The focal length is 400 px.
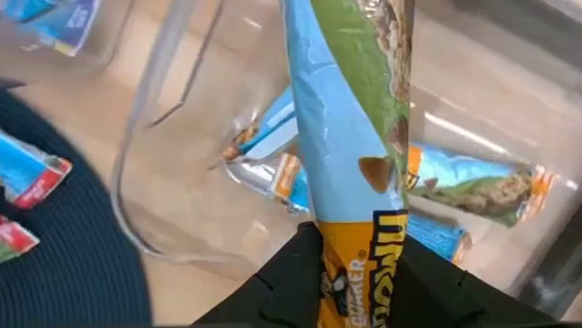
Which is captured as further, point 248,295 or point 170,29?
point 170,29

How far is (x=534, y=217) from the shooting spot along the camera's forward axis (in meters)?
0.25

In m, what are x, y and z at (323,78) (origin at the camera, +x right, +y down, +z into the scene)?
(0.007, -0.017, 0.081)

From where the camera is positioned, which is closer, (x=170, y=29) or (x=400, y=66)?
(x=400, y=66)

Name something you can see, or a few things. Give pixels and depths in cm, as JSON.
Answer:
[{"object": "granola bar", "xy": [350, 142], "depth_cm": 8.2}]

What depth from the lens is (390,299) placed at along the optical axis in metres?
0.09

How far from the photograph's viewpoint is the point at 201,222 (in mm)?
282

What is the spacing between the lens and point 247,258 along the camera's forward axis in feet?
0.93

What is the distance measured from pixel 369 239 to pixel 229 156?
0.542ft

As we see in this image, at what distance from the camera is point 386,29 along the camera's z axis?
3.13 inches

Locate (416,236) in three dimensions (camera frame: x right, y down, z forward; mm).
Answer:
(79, 46, 244)

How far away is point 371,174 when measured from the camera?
0.268 feet

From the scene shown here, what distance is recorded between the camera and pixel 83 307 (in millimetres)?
299

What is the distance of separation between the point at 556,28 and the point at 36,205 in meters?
0.35

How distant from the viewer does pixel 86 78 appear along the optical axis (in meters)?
0.27

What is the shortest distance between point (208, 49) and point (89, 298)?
199 millimetres

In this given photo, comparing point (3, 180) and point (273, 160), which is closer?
point (273, 160)

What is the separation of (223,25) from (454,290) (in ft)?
0.75
